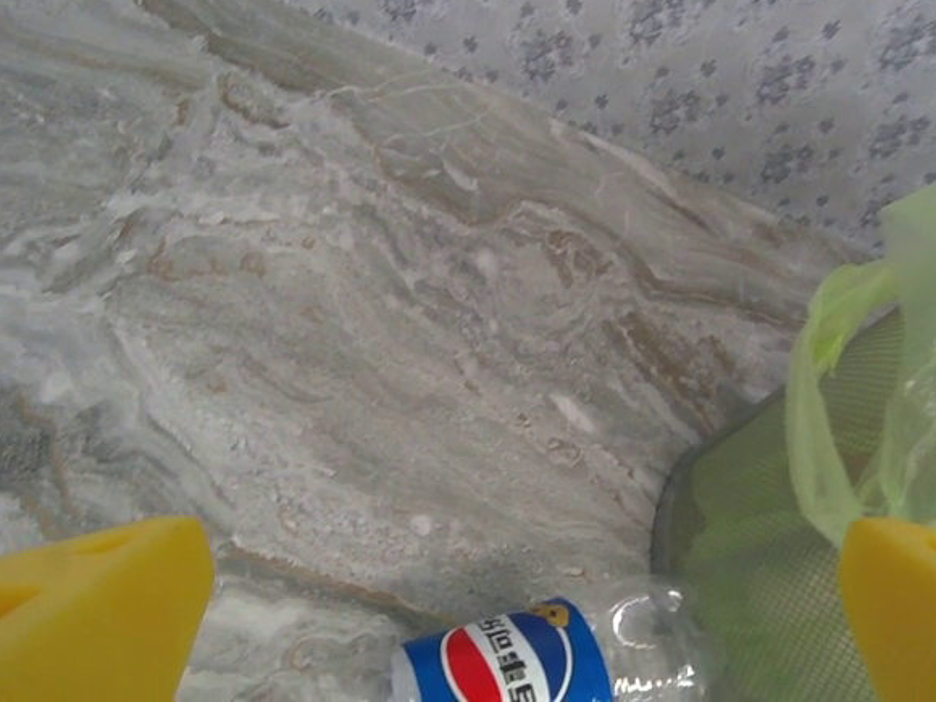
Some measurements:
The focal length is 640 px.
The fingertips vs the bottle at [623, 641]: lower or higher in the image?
Higher.

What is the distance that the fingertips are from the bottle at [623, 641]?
Approximately 0.24 m.

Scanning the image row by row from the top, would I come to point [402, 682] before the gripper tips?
No.

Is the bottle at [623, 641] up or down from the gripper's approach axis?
Down.

